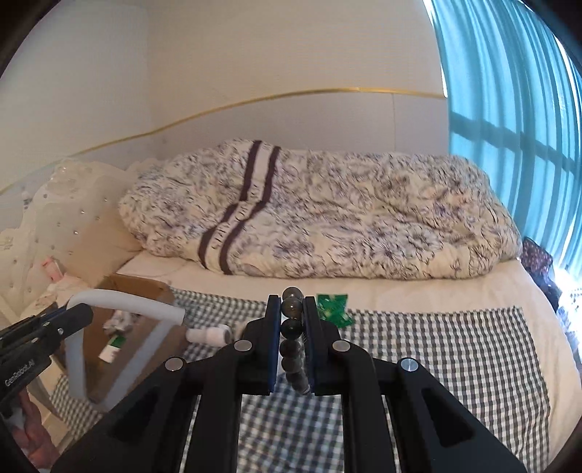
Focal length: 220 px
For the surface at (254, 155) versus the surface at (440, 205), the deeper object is the surface at (254, 155).
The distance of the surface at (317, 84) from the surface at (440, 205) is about 36.3 in.
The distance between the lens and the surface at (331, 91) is 39.3 in.
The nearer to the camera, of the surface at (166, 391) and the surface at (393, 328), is the surface at (166, 391).
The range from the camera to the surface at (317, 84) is 39.4 in.
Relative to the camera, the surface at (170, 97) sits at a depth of 48.5 in.
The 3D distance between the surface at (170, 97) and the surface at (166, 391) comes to 73.0 in.
